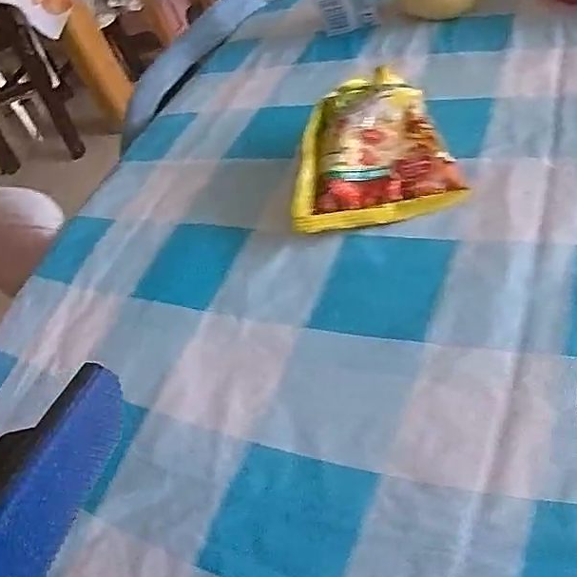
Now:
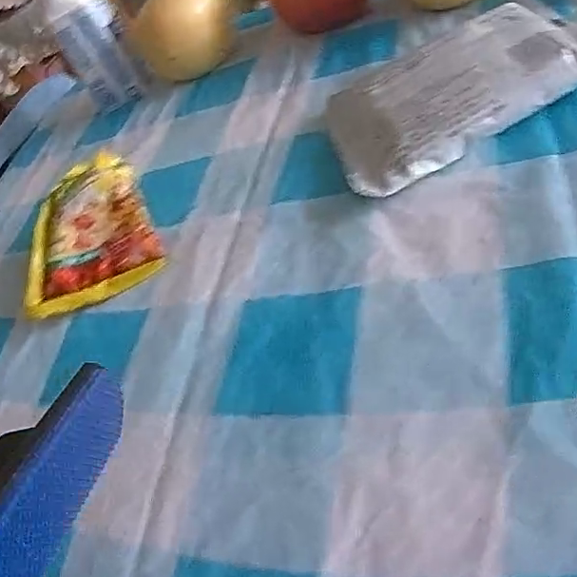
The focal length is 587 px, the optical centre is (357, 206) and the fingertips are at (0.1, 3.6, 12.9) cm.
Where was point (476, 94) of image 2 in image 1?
out of view
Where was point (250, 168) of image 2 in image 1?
[547, 118]
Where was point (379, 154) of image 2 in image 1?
out of view
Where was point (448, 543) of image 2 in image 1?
out of view
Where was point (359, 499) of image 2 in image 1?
out of view
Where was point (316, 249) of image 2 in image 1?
out of view
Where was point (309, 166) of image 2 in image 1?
out of view
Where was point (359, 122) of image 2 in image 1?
out of view
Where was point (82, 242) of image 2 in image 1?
[367, 158]
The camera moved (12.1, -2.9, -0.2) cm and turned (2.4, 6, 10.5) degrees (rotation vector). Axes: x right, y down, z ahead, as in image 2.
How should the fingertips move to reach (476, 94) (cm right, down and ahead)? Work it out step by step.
In image 1: out of view, so can't triangulate
Estimated depth ≈ 26.0 cm
Right of the camera ≈ 5.4 cm
Down from the camera ≈ -5.1 cm
From the fingertips = (right, down, depth) − fingertips = (5.4, -5.1, 26.0) − (0.1, 3.6, 12.9) = (5.3, -8.7, 13.1) cm
Between the fingers? no
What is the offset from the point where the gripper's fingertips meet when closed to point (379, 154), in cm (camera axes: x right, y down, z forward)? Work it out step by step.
In image 1: out of view, so can't triangulate
Estimated depth ≈ 26.7 cm
Right of the camera = (x − centre x) × depth ÷ focal length = (379 − 357) × 26.7 ÷ 587 = 1.0 cm
Down from the camera = (y − centre y) × depth ÷ focal length = (154 − 206) × 26.7 ÷ 587 = -2.4 cm
From the fingertips = (right, down, depth) − fingertips = (1.0, -2.4, 26.7) − (0.1, 3.6, 12.9) = (0.9, -6.0, 13.8) cm
Between the fingers? no
